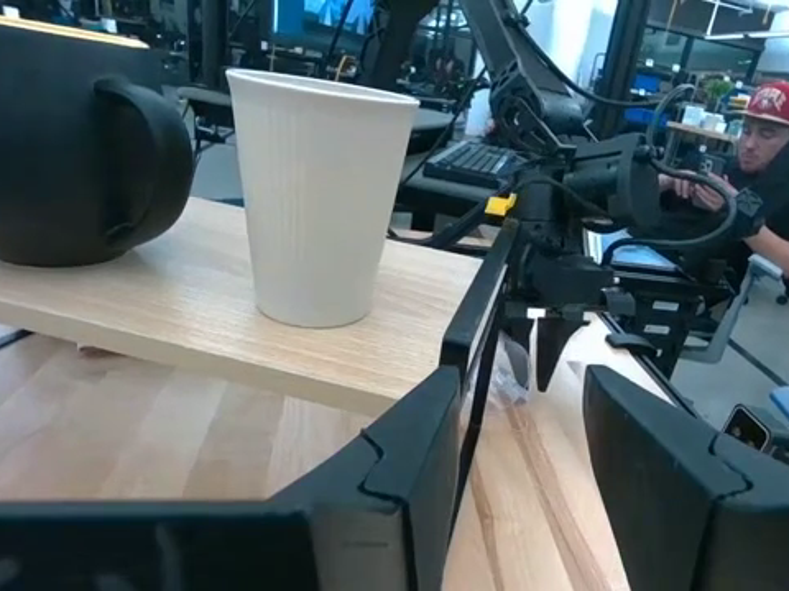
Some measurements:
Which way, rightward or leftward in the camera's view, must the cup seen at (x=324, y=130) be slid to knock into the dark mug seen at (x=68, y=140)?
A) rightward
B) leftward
B) leftward

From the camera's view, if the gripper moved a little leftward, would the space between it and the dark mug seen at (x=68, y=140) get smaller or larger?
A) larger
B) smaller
B) smaller

